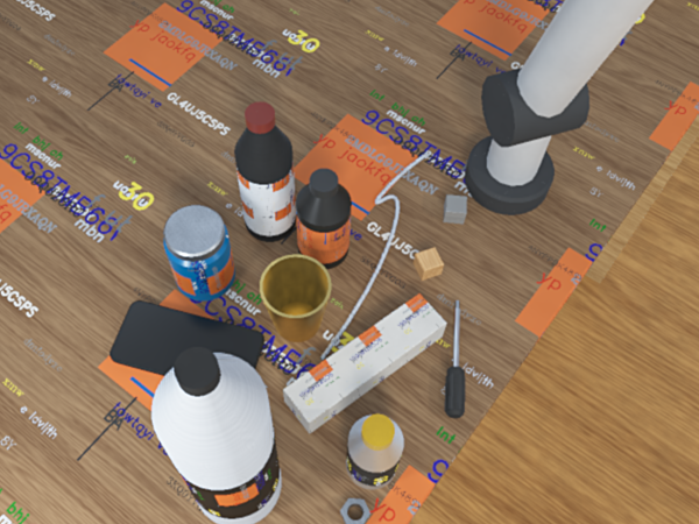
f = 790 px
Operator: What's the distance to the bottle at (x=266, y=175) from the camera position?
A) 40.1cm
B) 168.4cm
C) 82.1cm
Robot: C) 82.1cm
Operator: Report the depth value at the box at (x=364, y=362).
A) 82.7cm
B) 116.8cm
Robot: A) 82.7cm
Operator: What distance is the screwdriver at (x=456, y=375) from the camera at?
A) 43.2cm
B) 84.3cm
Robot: B) 84.3cm
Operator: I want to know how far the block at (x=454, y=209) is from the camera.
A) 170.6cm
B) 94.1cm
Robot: B) 94.1cm
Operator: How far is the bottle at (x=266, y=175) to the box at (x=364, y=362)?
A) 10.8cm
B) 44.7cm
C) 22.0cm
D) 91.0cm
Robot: C) 22.0cm
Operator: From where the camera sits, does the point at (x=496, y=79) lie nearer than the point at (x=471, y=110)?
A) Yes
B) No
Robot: A) Yes
